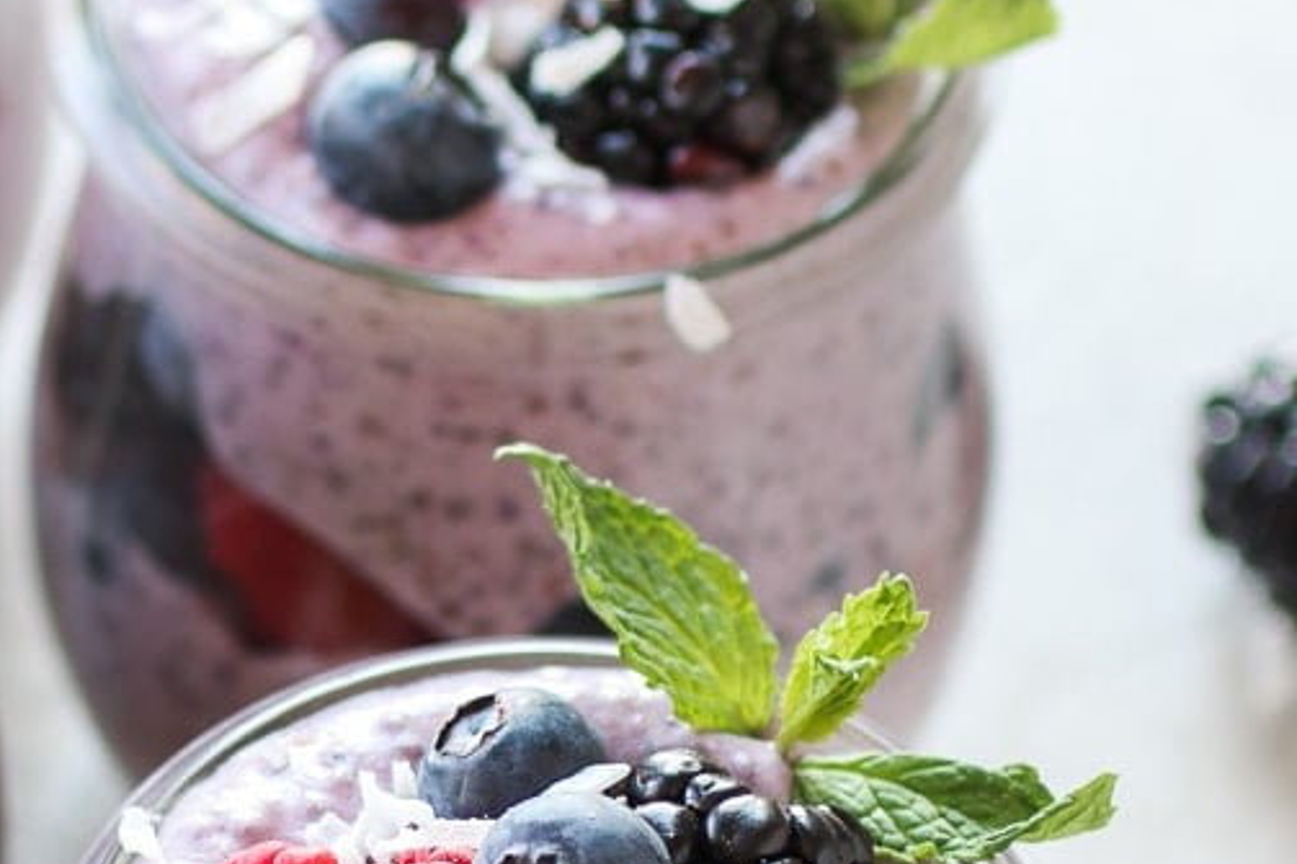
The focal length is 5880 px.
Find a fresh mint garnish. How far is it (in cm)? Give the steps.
Position in the image: (818, 682)
Opposite edges: (496, 452), (1035, 844)
Apparent size = √((1035 - 496)² + (844 - 452)²) = 666 px
Physical size ≈ 4.6 cm
Depth = focal length · physical size / apparent size = 5880 · 4.6 / 666 = 40.6 cm
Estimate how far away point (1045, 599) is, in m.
0.543
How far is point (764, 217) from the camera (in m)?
0.458
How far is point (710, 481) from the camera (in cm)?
46.7
